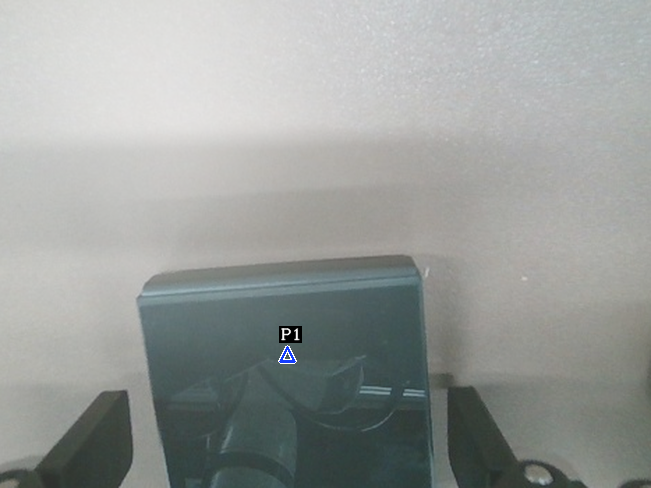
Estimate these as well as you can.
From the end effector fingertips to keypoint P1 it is 1.5 in.
